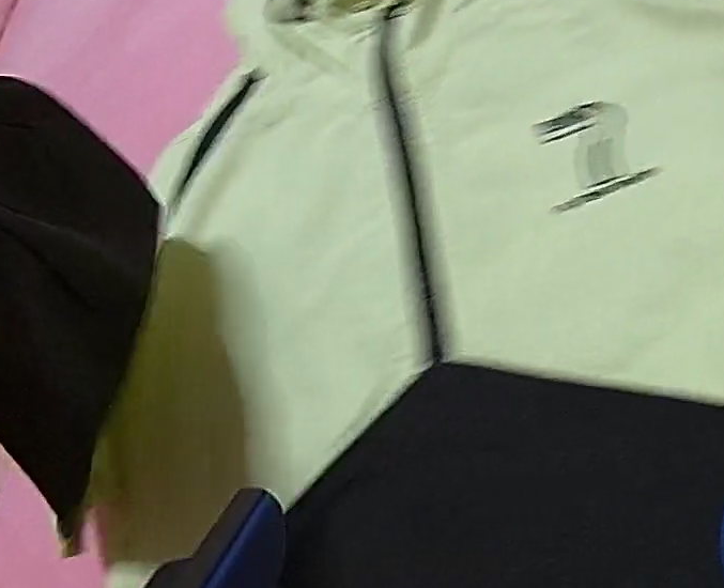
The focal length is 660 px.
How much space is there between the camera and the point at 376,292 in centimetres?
34.2

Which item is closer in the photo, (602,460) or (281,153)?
(602,460)

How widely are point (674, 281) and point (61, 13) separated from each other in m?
0.98

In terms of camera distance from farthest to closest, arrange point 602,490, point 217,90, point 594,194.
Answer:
point 217,90, point 594,194, point 602,490

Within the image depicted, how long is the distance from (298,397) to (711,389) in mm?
206

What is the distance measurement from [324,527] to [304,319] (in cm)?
11.2

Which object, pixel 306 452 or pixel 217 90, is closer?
pixel 306 452

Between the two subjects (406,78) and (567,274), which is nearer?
(567,274)

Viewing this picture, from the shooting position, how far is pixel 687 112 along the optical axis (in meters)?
0.28

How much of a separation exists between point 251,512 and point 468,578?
0.603 ft

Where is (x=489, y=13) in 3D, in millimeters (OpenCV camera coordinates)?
(69, -167, 359)

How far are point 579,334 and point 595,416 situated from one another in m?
0.04

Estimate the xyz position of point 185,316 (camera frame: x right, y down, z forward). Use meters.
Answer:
(-0.114, 0.014, 0.413)

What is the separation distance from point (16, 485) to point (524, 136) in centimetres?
49.0

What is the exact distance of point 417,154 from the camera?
0.36 meters

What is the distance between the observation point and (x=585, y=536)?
0.24m

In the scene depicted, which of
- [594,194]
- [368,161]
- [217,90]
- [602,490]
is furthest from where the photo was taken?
[217,90]

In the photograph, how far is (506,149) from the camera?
13.02 inches

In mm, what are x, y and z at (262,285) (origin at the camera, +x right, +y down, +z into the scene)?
(-59, -5, 384)

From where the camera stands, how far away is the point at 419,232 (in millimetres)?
341

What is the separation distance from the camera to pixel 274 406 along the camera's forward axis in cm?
35.2

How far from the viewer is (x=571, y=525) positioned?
24.4cm

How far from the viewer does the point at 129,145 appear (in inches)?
21.95
